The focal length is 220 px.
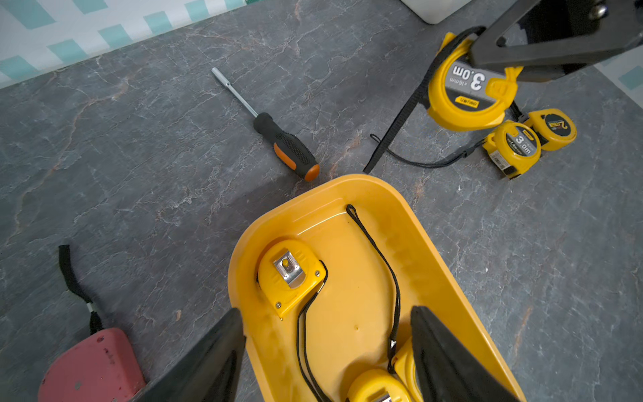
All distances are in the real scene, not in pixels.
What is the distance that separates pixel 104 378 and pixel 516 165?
0.456 meters

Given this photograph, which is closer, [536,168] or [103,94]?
[103,94]

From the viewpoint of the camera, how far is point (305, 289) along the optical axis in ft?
0.681

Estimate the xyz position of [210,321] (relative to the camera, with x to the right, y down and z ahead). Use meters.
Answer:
(-0.110, 0.113, 0.215)

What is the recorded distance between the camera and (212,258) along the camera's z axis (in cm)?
23.2

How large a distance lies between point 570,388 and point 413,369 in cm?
18.0

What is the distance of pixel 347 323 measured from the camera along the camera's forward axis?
0.223m

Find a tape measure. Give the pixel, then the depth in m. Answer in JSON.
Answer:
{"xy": [288, 274], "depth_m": 0.208}

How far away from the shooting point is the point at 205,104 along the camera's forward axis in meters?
0.290

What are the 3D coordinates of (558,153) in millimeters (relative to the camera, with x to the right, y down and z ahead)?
(336, -55, 323)

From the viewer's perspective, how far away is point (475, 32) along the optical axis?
0.163 m

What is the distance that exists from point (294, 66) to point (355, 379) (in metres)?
0.359

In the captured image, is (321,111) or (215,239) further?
(321,111)

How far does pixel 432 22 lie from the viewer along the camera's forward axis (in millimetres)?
380

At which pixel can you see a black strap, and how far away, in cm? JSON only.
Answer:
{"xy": [95, 324], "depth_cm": 19.7}

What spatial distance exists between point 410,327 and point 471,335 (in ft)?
0.186

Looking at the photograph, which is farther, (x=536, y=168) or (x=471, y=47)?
(x=536, y=168)

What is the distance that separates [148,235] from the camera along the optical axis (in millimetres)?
234

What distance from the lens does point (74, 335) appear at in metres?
0.201
